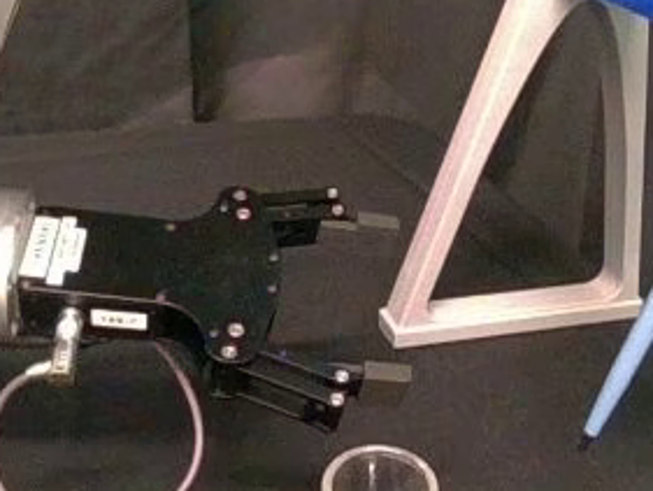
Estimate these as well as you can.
Input: Please compare point (168, 450) and point (366, 124) and say which is nearer to the camera.
Output: point (168, 450)
Input: Out of point (417, 271) and point (138, 157), which is closer in?
Output: point (417, 271)
Input: which is nearer, point (122, 364) or point (370, 187)
Output: point (122, 364)
Input: Tell me the distance from the camera to point (556, 145).
Output: approximately 0.870m
Input: How far off is point (556, 145) from point (417, 271)?
Output: approximately 0.417m
